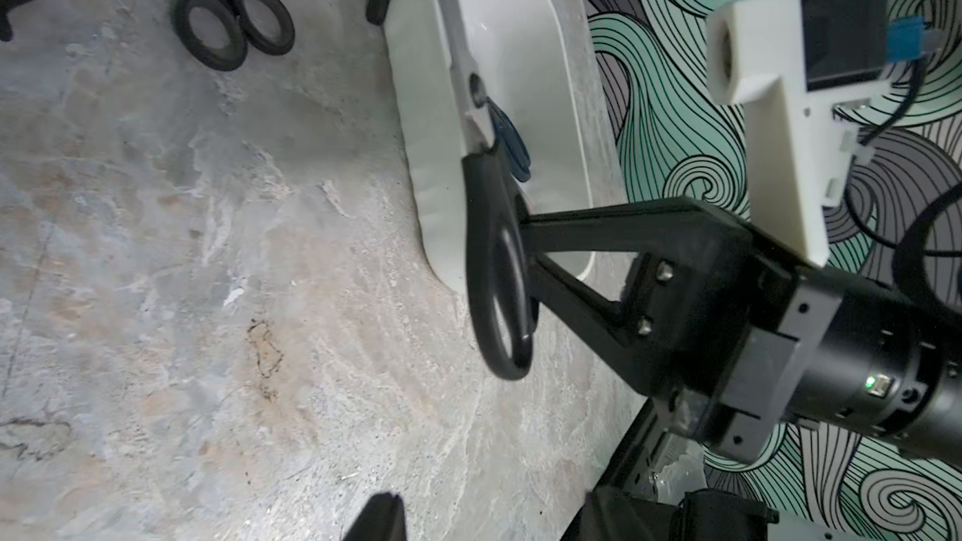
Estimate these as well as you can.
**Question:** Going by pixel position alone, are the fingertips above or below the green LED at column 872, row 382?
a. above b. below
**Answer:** b

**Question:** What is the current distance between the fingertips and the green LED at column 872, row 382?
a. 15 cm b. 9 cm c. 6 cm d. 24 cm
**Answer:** a

